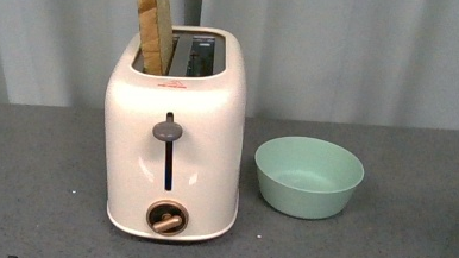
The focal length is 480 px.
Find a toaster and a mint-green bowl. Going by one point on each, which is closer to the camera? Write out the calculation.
Toaster: pixel (174, 139), depth: about 38.1 cm
Mint-green bowl: pixel (309, 176), depth: about 58.1 cm
Compare the depths: 38.1 < 58.1
Closer: toaster
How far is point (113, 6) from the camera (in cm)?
65.8
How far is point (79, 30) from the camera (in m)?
0.706
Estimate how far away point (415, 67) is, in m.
0.679
